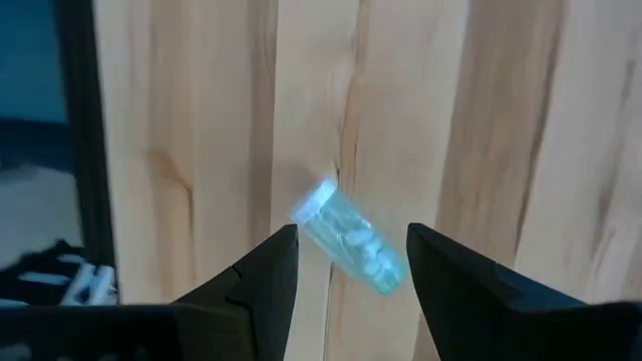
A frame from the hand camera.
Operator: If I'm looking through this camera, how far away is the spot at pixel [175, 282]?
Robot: 197 millimetres
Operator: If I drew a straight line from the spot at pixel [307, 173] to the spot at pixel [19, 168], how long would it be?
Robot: 171 millimetres
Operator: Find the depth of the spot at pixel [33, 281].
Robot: 206 millimetres
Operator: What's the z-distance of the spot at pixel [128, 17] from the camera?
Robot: 163 millimetres
